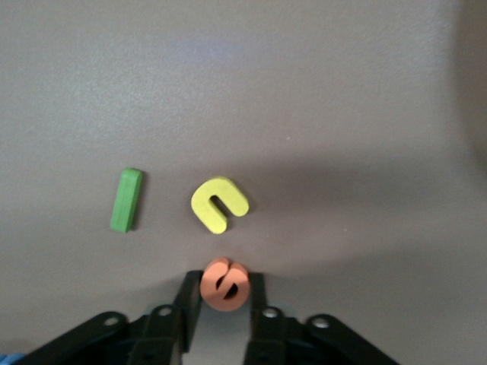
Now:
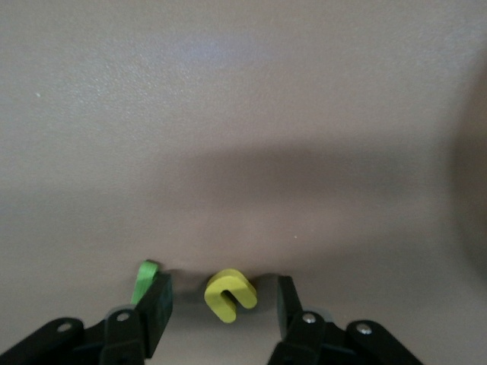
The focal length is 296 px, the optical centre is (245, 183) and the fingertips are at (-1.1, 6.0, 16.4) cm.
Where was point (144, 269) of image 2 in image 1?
[125, 175]
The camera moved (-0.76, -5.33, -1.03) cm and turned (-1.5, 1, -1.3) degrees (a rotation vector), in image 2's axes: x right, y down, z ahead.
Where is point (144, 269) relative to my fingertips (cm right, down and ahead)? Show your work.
Same point in image 1: (125, 175)
Lens distortion: small
Corrected for the turn = (125, 175) rotated by (1.5, -1, 1.3) degrees = (119, 164)
Parallax in y = 164 − 269 = -105 px
Pixels from centre = 164 − 183 = -19 px
Depth = (focal length × move down − pixels from centre × move ahead) / parallax = (296 × (-5.33) − (-19) × (-1.03)) / (-105) = (-1577.68 − 19.57) / (-105) = -1597.25 / (-105) = 15.2 cm
Right of the camera = (x − centre x) × depth / focal length = (144 − 245) × 15.2 / 296 = -5.2 cm
Down from the camera = (y − centre y) × depth / focal length = (269 − 183) × 15.2 / 296 = 4.4 cm
From the fingertips = (right, down, depth) − fingertips = (-5.2, 4.4, 15.2) − (-1.1, 6.0, 16.4) = (-4.1, -1.6, -1.2) cm
Would closing now pinch that exact spot? maybe
